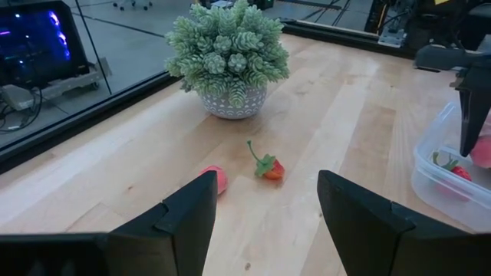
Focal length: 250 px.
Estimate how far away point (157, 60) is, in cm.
243.3
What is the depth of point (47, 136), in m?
0.287
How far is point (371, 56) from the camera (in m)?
0.574
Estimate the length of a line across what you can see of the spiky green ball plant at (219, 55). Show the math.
Real span ≈ 14.1 cm
Edge pixels: (166, 60), (284, 49)
Span in pixels = √((284 − 166)² + (60 − 49)²) = 119 px
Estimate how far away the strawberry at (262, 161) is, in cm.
27.2
